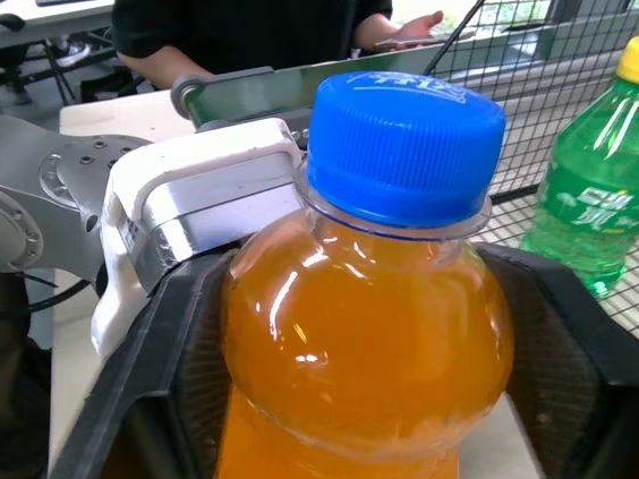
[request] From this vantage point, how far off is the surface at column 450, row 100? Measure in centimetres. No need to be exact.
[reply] 7 cm.
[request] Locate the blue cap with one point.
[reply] column 402, row 144
